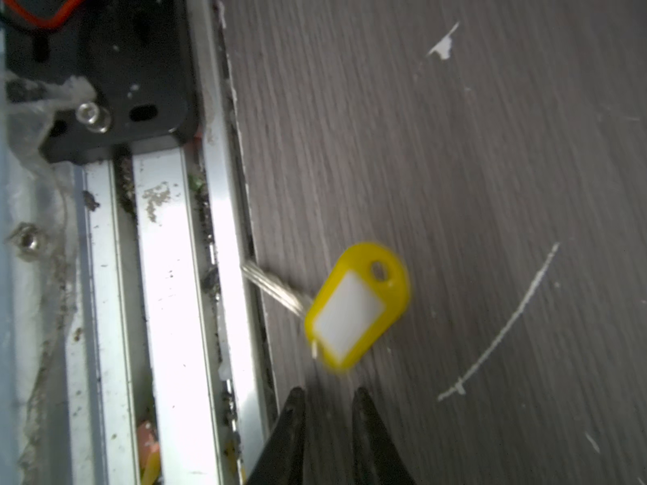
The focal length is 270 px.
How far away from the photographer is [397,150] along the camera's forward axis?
0.12m

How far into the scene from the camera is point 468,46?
0.13 meters

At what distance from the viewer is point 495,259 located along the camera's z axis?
11.2cm

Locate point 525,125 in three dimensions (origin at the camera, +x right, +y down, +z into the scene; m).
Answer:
(0.091, -0.049, 0.120)

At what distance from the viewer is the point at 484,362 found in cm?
10.7

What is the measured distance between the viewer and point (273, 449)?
0.07 meters

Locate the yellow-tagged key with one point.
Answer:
(354, 308)

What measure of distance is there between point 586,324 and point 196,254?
0.16 meters

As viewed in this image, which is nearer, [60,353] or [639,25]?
[60,353]

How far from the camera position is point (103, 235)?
0.370ft

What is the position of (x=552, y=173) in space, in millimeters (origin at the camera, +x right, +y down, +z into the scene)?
(101, -28, 117)

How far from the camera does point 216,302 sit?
0.11 metres

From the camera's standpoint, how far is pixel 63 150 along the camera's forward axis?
108 millimetres

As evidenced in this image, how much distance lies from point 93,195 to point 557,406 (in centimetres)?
20.3

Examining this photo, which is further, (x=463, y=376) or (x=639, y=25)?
(x=639, y=25)

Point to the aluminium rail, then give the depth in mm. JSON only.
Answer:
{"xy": [170, 294], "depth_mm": 110}

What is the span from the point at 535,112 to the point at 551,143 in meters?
0.01

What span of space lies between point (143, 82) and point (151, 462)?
0.14 metres
